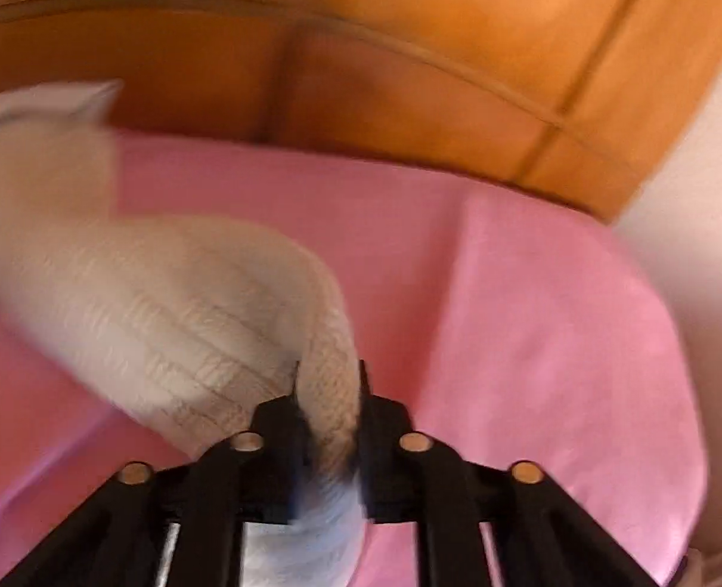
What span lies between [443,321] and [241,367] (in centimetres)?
18.2

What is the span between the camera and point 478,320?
0.993 ft

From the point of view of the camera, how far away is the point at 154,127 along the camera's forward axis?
0.338 m

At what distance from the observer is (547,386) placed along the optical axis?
0.294 metres

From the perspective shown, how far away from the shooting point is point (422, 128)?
432mm

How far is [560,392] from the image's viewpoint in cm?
29.6

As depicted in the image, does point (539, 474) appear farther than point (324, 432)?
No

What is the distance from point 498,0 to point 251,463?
468 mm

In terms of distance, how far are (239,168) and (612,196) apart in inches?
28.23

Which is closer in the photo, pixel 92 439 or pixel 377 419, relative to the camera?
pixel 377 419

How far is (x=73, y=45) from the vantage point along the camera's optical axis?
22.1 centimetres

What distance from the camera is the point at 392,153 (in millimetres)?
454

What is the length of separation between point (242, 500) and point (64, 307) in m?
0.146

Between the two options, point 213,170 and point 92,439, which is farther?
point 213,170

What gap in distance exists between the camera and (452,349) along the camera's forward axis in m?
0.273

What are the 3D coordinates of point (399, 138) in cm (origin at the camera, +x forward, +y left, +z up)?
(43.9, -5.2, 19.6)

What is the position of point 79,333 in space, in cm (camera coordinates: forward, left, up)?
(13.8, 13.4, -2.1)

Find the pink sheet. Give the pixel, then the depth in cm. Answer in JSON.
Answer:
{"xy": [533, 301], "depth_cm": 35.3}
